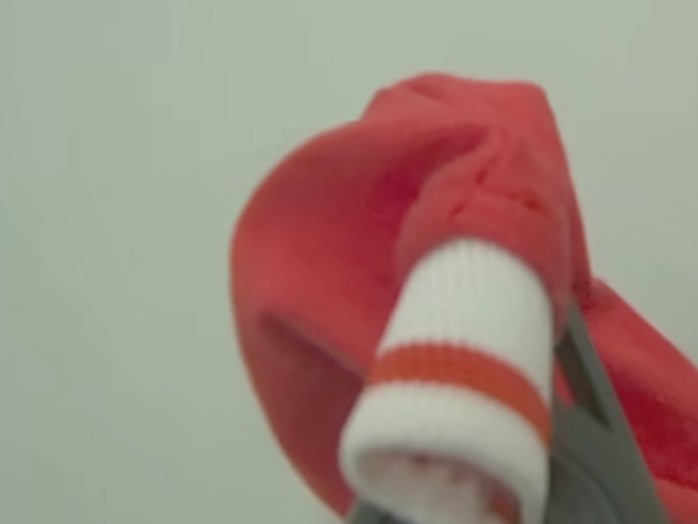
What's the spatial distance between the surface at (14, 360) and the surface at (277, 96)?
23.4 centimetres
Let me know the depth of the surface at (633, 71).
66.7 centimetres
Is the surface at (646, 30) or the surface at (277, 96) the nearer one?
the surface at (277, 96)
Does the surface at (564, 56) appear deeper in the image than the surface at (218, 29)? Reply YES or NO.
YES
what depth is the surface at (52, 99) at
51.4 centimetres
88 centimetres: is the surface at (14, 360) farther than that from the camera? Reply YES or NO.
NO
